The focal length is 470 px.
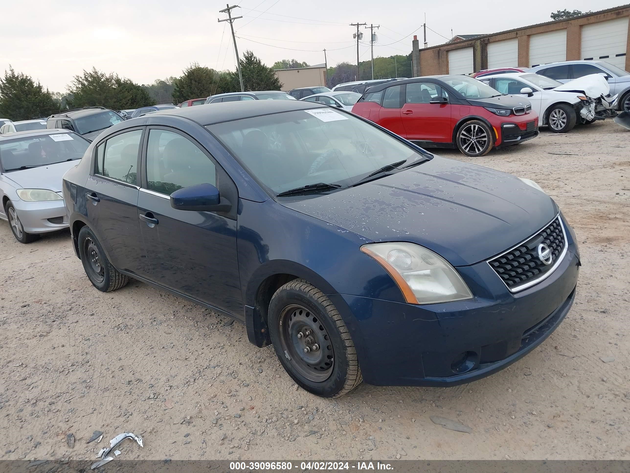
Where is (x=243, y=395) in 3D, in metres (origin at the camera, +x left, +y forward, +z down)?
(0.45, 2.96, 1.00)

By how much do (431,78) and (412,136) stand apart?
4.16ft

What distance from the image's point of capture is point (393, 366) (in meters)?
2.38

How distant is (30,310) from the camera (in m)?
4.58

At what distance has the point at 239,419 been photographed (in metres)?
2.75

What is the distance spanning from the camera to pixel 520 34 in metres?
29.5

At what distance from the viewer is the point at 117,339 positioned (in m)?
3.84

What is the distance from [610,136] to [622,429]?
32.6ft

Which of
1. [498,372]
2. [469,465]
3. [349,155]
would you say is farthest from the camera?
[349,155]

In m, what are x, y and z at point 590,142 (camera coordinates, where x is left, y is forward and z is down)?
(-5.75, 9.84, -1.95)

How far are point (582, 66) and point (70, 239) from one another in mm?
13726

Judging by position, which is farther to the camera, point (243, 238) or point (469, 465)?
point (243, 238)

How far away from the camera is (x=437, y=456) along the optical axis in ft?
7.61

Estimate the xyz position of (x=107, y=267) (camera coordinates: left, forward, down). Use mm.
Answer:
(1988, 4527, 301)

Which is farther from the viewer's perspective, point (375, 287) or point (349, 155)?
point (349, 155)

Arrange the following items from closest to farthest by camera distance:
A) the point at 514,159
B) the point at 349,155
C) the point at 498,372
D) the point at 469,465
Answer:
the point at 469,465 < the point at 498,372 < the point at 349,155 < the point at 514,159

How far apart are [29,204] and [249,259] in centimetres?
532

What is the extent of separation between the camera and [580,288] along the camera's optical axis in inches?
145

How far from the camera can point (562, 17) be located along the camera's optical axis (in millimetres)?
75312

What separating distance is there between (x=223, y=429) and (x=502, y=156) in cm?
851

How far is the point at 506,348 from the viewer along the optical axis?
237cm

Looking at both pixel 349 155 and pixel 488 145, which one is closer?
pixel 349 155

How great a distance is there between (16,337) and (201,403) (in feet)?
7.20
